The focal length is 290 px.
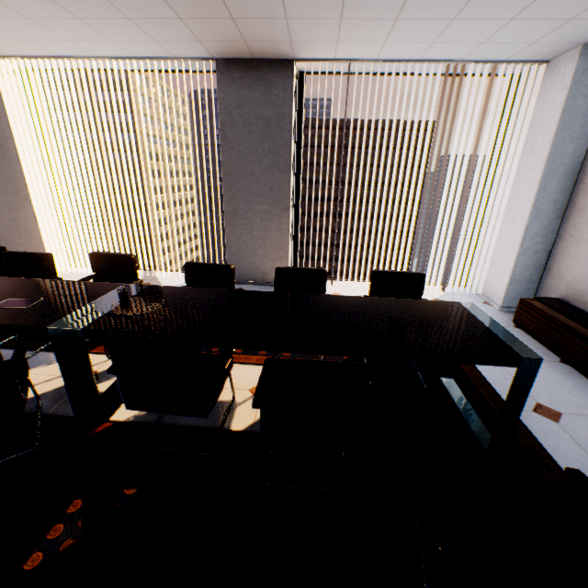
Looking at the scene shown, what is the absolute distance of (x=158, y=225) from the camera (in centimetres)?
6681

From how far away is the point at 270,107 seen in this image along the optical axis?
3850 mm

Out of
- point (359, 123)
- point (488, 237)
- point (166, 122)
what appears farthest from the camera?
point (166, 122)

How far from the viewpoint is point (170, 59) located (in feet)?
12.2

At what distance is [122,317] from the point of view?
1949 millimetres

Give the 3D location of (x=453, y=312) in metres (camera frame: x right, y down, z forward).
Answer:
(1.18, 0.14, 2.18)

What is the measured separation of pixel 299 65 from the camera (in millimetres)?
3840

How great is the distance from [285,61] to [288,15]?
42.4 inches

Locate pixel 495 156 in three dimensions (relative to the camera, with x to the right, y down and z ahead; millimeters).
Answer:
(2915, -1986, 4250)

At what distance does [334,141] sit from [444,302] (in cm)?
5952

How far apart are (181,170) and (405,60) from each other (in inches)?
3328

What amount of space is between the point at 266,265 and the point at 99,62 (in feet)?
11.5

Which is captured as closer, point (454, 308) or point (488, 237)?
point (454, 308)

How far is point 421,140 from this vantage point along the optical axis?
5325 cm

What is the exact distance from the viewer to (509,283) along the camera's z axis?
3963 mm

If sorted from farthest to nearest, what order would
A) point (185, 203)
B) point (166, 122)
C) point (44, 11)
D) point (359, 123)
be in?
point (185, 203), point (166, 122), point (359, 123), point (44, 11)

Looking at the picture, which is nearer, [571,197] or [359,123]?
[571,197]

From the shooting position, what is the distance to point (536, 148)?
3586 millimetres

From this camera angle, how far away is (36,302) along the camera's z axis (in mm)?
2107

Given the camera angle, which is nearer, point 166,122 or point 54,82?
point 54,82

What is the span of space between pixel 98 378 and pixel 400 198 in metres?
62.0

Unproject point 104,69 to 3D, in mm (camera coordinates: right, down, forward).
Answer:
(-2717, -3217, 4211)

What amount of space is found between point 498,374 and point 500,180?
9.93 ft
